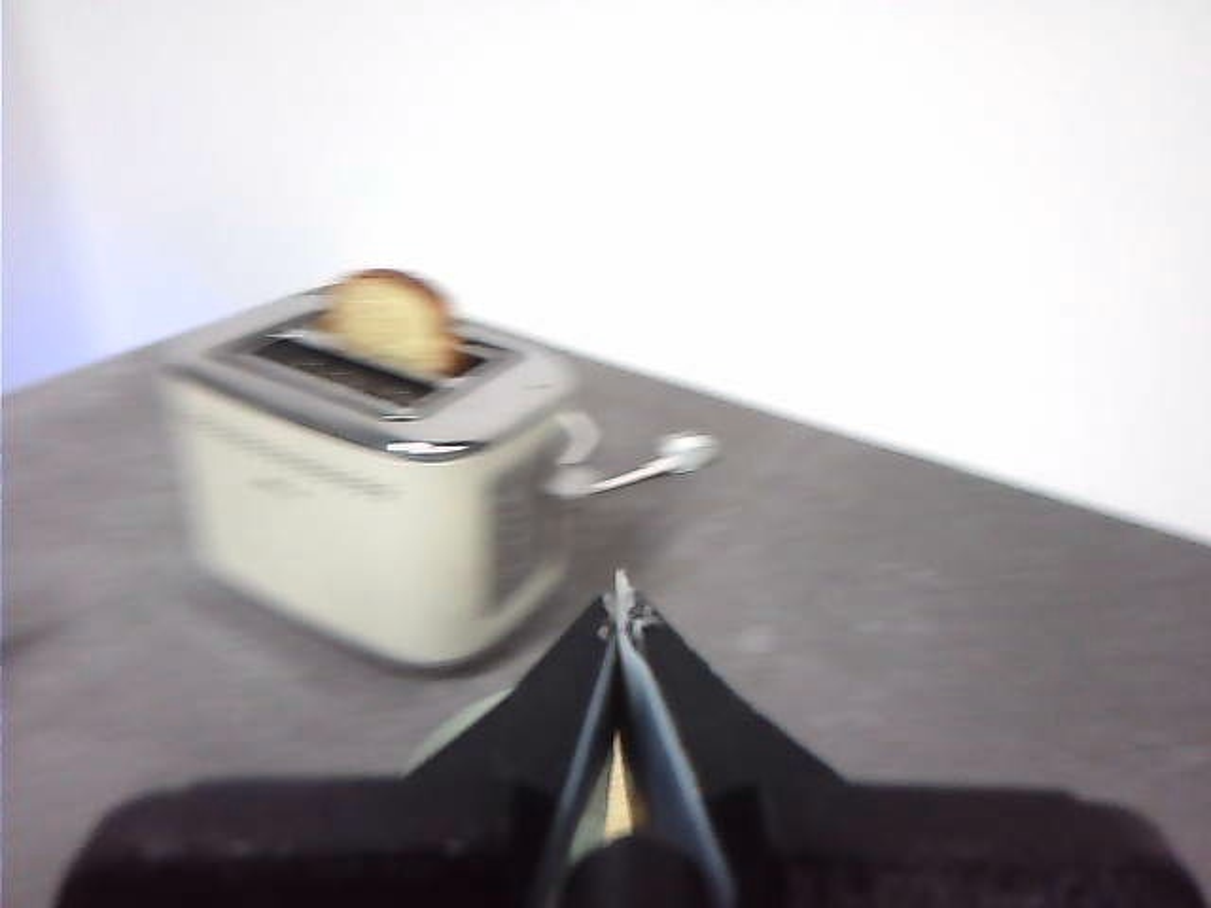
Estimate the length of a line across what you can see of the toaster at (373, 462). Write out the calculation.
True size ≈ 28.4 cm
Edges: (168, 367), (568, 552)
Size in pixels = √((568 - 168)² + (552 - 367)²) = 441 px
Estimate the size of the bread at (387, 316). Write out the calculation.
True size ≈ 8.6 cm
Edges: (332, 297), (459, 341)
Size in pixels = √((459 - 332)² + (341 - 297)²) = 134 px
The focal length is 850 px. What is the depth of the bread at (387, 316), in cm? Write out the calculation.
Depth = focal length · true size / size in pixels = 850 · 8.6 / 134 = 54.6 cm
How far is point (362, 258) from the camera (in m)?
1.06
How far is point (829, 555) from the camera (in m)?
0.69
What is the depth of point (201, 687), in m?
0.54
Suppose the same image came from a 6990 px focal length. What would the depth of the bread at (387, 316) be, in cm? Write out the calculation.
Depth = focal length · true size / size in pixels = 6990 · 8.6 / 134 = 448.6 cm
